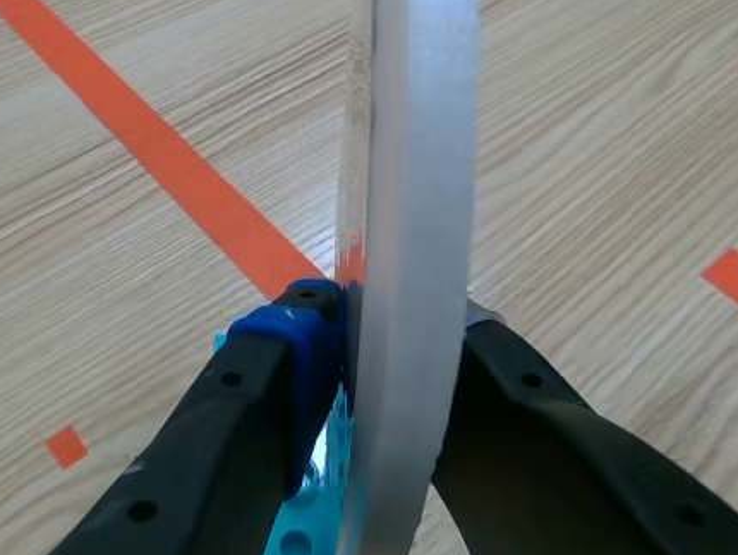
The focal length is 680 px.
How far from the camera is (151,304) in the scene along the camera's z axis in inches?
8.21

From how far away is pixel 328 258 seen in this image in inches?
8.83

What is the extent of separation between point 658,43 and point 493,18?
72 mm

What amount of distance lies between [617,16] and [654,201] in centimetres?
11.6

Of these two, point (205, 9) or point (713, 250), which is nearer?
point (713, 250)

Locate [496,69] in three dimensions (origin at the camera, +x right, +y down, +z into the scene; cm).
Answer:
(5.3, -8.8, 29.0)

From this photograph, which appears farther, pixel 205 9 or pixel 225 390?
pixel 205 9

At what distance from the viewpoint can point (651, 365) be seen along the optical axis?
0.211 meters

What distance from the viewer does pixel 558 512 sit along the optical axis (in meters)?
0.087

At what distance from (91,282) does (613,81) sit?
0.223 metres

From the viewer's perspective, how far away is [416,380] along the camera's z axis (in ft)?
0.245

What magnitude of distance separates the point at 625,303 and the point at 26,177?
212mm

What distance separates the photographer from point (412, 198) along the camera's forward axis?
0.069 metres

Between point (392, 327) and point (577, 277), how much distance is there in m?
0.169

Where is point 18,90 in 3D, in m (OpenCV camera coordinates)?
(-0.143, -0.077, 0.263)

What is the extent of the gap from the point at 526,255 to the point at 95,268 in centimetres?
14.3

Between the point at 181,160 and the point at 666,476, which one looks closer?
the point at 666,476

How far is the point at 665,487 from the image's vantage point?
0.078 m

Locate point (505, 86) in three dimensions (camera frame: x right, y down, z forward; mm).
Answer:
(56, -79, 284)

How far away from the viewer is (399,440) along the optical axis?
0.256 ft

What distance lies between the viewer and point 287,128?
260 mm

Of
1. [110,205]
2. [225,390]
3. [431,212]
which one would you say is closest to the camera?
[431,212]

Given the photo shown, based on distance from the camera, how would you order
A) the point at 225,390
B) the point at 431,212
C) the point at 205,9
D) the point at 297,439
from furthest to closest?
the point at 205,9
the point at 297,439
the point at 225,390
the point at 431,212
